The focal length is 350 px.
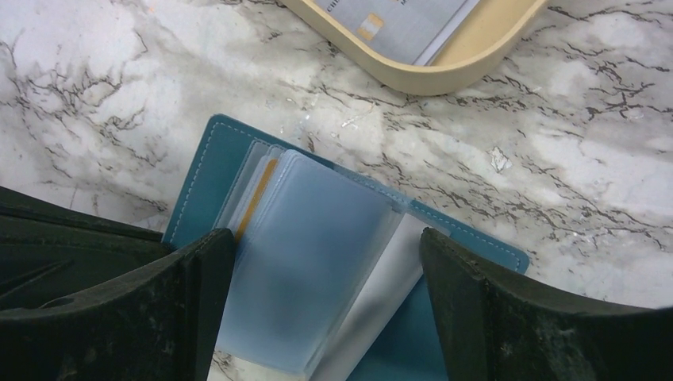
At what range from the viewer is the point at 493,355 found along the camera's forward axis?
0.08 metres

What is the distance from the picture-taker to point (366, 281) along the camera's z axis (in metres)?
0.14

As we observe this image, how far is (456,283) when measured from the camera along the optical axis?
0.339 ft

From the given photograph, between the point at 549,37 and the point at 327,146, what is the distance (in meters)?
0.11

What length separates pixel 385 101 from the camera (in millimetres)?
170

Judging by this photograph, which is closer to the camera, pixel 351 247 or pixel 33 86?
pixel 351 247

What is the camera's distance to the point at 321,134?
17.8cm

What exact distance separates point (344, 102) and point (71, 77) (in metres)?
0.18

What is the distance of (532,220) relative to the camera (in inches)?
6.04

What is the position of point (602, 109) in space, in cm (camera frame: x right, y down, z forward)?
(11.4, -3.6, 14.7)

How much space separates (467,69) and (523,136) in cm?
5.2

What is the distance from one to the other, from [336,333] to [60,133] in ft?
0.72

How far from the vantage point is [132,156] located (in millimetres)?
207

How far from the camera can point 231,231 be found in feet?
0.48

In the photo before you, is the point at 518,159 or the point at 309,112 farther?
the point at 309,112

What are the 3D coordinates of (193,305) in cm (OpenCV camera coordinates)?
(-4.5, 3.5, 10.7)

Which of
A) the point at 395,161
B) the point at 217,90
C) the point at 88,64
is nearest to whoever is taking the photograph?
the point at 395,161

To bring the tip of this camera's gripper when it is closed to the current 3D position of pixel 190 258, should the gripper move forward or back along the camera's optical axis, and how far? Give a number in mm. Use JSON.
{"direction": "back", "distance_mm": 42}

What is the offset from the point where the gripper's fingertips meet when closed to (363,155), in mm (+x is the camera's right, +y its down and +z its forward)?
(18, -37, 23)

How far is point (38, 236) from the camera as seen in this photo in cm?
11.7

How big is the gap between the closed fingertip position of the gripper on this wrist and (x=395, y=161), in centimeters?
5.1

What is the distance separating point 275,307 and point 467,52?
138mm

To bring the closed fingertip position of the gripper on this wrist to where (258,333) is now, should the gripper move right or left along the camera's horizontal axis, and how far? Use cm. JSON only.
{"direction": "left", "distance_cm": 2.9}

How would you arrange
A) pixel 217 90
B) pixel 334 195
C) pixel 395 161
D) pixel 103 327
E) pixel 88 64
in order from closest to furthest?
1. pixel 103 327
2. pixel 334 195
3. pixel 395 161
4. pixel 217 90
5. pixel 88 64

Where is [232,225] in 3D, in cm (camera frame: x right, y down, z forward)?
(-4.5, 1.4, 14.6)
